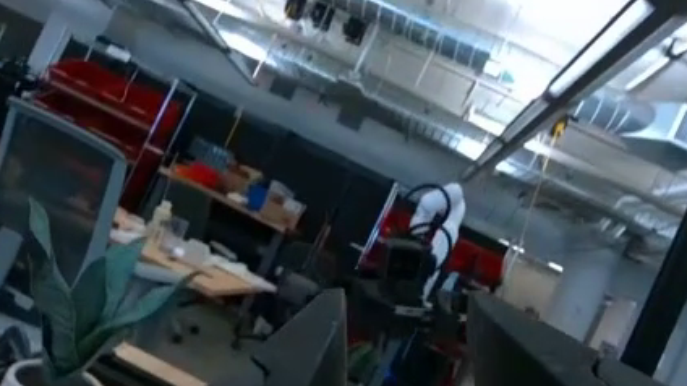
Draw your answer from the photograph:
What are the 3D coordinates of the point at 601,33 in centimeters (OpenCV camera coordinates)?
(95.4, -58.8, 193.4)

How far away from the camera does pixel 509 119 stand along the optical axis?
13.305ft

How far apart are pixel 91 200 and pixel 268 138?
2.887 m

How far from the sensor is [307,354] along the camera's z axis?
74mm

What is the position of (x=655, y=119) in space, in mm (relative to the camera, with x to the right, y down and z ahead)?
(1755, -415, 2906)

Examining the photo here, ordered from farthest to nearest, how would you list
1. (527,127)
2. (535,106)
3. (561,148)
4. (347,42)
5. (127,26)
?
(127,26) > (347,42) > (561,148) > (527,127) > (535,106)

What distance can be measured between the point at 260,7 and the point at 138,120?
1.341 meters

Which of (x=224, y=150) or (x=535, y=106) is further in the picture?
(x=224, y=150)

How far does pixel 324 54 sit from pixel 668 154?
261.5 centimetres

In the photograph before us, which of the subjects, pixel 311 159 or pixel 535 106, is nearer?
pixel 535 106

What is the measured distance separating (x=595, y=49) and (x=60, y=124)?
186.8 cm

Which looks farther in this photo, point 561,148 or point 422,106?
point 422,106

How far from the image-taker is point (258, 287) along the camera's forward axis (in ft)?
7.591

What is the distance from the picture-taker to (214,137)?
4408mm

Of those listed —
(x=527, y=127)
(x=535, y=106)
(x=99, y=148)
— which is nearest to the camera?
(x=99, y=148)

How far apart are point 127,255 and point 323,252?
315.1 centimetres

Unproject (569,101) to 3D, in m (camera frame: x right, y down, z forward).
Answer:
(1.042, -0.420, 2.406)

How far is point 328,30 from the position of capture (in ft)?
13.797

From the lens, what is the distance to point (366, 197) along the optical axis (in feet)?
12.989

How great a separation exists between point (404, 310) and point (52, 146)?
1385 mm

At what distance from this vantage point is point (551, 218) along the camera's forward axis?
438.7 centimetres

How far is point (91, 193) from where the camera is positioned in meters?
1.553

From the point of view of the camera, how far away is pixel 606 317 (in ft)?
13.389
